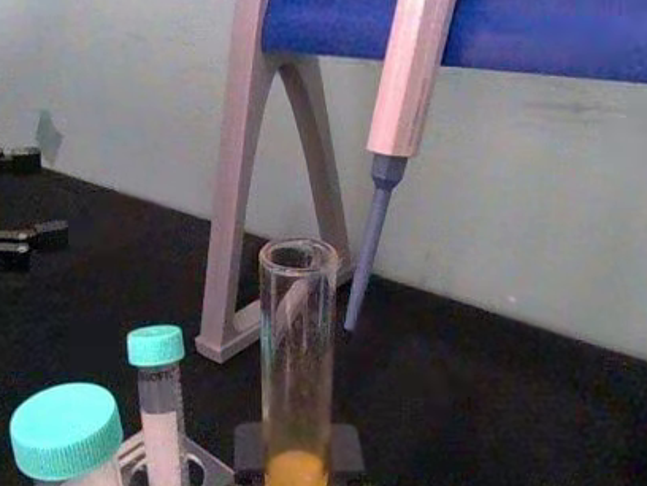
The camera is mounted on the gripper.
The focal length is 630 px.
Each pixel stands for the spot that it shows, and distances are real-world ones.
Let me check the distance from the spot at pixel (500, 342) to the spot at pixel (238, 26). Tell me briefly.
roughly 11.0 in

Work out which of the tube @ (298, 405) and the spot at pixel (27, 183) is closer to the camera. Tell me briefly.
the tube @ (298, 405)

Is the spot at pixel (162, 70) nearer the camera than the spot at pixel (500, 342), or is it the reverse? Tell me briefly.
Going with the spot at pixel (500, 342).

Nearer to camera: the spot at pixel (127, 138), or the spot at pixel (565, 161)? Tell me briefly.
The spot at pixel (565, 161), I think.

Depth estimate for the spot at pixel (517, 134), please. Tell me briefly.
I'd estimate 17.3 in.

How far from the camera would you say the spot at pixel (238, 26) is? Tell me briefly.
Estimated at 15.1 in.

